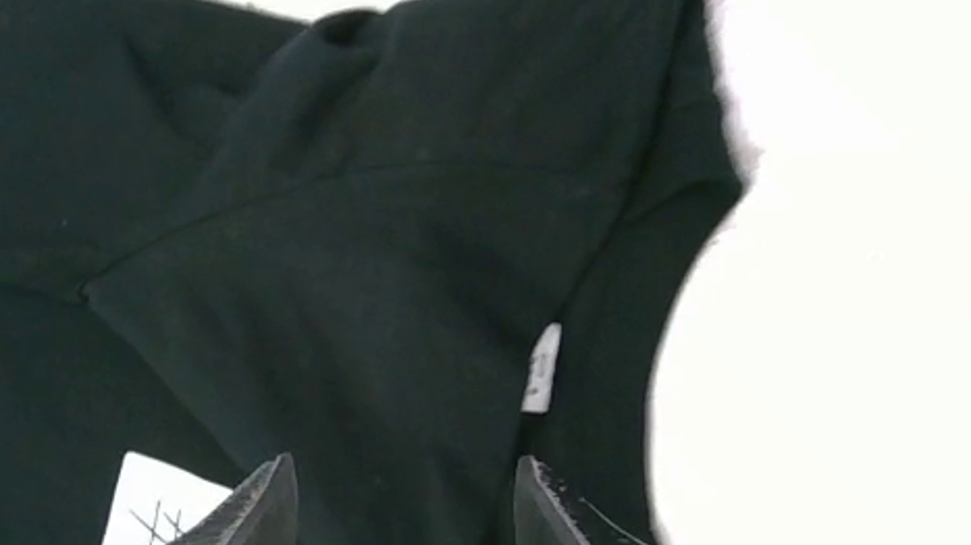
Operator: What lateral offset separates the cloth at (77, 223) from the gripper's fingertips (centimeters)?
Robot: Left by 13.3 centimetres.
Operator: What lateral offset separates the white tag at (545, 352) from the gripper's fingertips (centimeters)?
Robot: Right by 4.7 centimetres.
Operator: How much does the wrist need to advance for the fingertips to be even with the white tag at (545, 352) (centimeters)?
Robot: 10.3 centimetres.
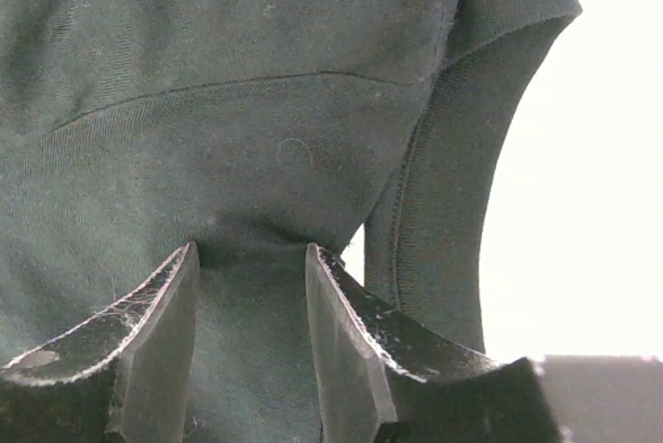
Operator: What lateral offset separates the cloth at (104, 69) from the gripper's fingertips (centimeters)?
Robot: Left by 4.1 centimetres.
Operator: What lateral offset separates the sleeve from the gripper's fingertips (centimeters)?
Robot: Right by 6.6 centimetres.
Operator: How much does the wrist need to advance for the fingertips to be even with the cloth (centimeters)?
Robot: 3.9 centimetres.
